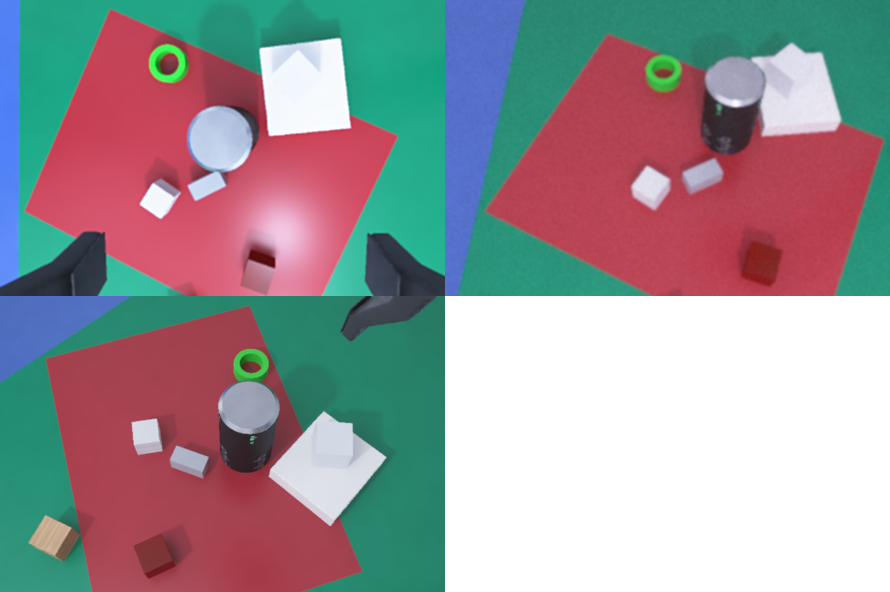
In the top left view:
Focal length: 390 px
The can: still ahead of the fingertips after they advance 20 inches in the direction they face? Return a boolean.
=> False
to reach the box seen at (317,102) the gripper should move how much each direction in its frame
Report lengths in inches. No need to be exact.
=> Right: 4 inches / up: 0 inches / forward: 13 inches
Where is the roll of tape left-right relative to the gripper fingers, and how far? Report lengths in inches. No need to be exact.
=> Left: 4 inches
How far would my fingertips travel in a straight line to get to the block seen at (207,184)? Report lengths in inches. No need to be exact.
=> 14 inches
